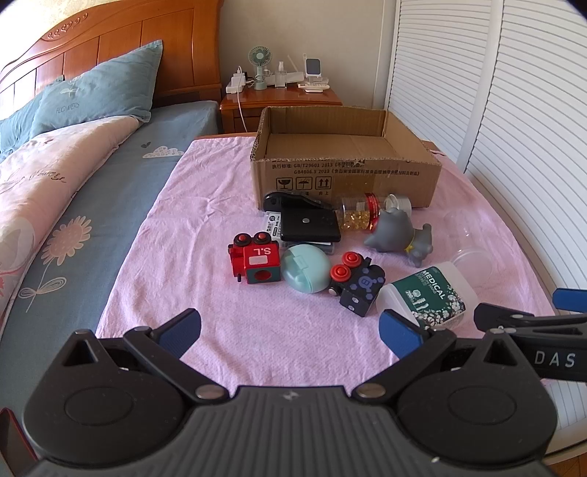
For this image, determine the depth of the red toy block at (x=255, y=262). Use mm. Around 265 millimetres
what is distance of the surface at (x=346, y=188) to the camera
Use mm. Around 339 millimetres
Checking: how far is the surface at (x=188, y=142) from my camera right now? Use mm. Around 741 millimetres
How far does the surface at (x=115, y=226) lie from the point of view of this shot? Use mm. Around 471 millimetres
how far away is the red toy block at (x=255, y=262) from the surface at (x=115, y=226)
Use mm. Around 385 millimetres
Is the surface at (x=142, y=200) more distant from the camera than 1000 millimetres? Return a boolean. False
If you measured straight from the surface at (x=346, y=188) to the surface at (x=188, y=142) with a ruler, what would you get? Use mm. Around 600 millimetres
